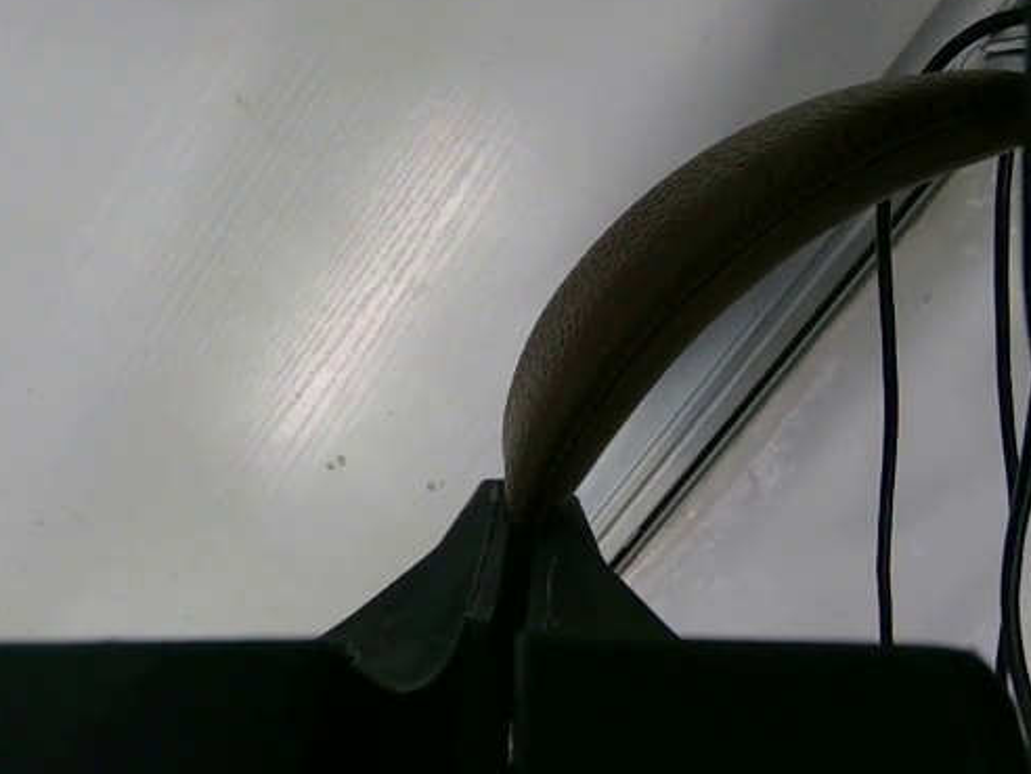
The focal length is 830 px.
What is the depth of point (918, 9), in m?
0.293
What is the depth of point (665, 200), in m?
0.117
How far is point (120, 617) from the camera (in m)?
0.362
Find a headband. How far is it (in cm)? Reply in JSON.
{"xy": [732, 217], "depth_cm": 10.8}
